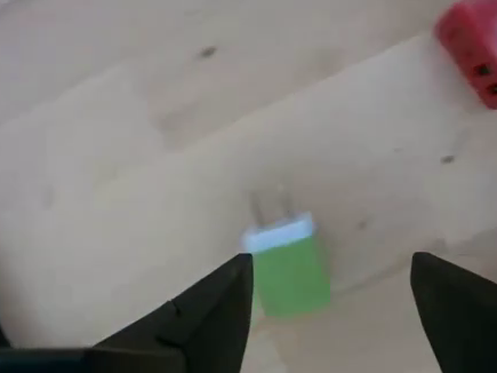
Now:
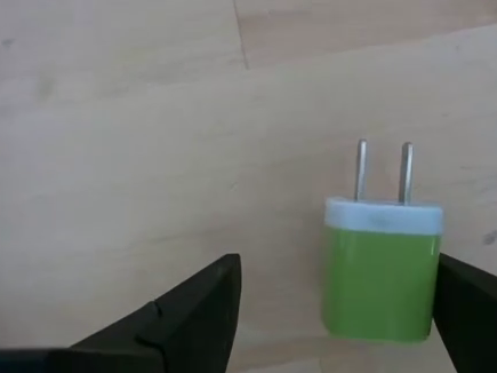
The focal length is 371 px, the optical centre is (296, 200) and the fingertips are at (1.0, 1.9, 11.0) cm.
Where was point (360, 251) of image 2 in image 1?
[270, 262]
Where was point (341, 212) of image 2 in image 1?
[250, 242]
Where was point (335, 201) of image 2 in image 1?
[246, 236]
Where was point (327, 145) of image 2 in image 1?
[234, 195]
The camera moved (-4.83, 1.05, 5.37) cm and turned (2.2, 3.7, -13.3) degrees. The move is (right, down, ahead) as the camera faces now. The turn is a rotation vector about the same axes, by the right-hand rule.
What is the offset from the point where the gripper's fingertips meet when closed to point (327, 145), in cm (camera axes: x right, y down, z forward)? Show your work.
In image 1: (234, 195)
Lens distortion: small
With the camera's turn undone = (234, 195) rotated by (-2.2, -3.7, 13.3) degrees = (211, 192)
Disparity in x = 211 - 327 = -116 px
Pixels from centre = 211 - 296 = -85 px
Depth = (focal length × move right - pixels from centre × move ahead) / disparity = (371 × (-4.83) - (-85) × 5.37) / (-116) = (-1791.93 - (-456.45)) / (-116) = -1335.48 / (-116) = 11.5 cm
Right of the camera = (x - centre x) × depth / focal length = (327 - 296) × 11.5 / 371 = 1.0 cm
Down from the camera = (y - centre y) × depth / focal length = (145 - 200) × 11.5 / 371 = -1.7 cm
From the fingertips = (right, down, depth) - fingertips = (1.0, -1.7, 11.5) - (1.0, 1.9, 11.0) = (0.0, -3.6, 0.5) cm
Is that point where the fingertips would close? no
